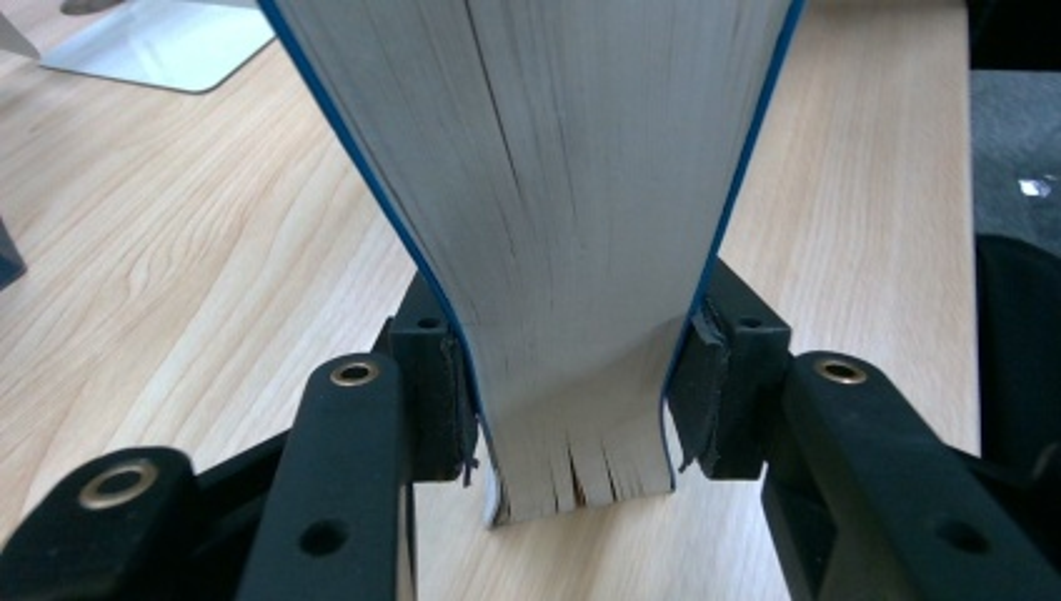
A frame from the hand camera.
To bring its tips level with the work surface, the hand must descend 53 millimeters.
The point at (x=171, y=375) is 0 millimeters above the work surface.
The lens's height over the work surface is 148 millimeters.
